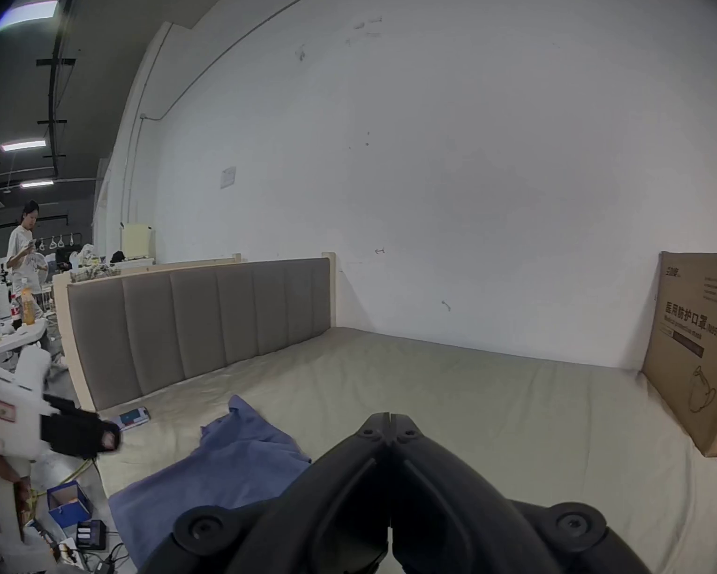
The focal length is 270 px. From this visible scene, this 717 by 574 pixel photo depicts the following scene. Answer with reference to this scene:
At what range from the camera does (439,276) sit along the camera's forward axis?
1.12m

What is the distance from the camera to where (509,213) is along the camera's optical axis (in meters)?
0.93

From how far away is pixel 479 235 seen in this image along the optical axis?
100.4cm

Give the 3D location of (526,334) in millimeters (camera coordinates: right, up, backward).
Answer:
(684, -189, -930)

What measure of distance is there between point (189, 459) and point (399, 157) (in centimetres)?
131.6

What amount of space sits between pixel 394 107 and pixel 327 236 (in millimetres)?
758

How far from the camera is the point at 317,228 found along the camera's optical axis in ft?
4.76

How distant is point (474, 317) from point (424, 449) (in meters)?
1.08

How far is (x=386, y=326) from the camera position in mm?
1282

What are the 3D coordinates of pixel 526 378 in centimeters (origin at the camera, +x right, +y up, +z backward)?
(55.1, -29.9, -72.8)

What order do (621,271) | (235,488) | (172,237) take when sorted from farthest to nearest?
1. (172,237)
2. (621,271)
3. (235,488)

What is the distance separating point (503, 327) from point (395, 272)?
21.46 inches

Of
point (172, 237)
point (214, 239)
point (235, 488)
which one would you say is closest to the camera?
point (235, 488)

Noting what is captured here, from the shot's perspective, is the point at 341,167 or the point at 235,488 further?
the point at 341,167

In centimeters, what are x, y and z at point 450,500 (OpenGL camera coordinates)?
(2.2, -5.5, -5.1)

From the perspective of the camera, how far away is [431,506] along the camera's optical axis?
5.6 centimetres

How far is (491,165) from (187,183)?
274.4 centimetres

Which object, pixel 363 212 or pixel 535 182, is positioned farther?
pixel 363 212

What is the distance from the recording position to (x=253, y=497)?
0.33 meters

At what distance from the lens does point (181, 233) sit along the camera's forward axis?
241.5 cm

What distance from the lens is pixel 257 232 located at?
68.15 inches

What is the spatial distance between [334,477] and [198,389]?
819mm
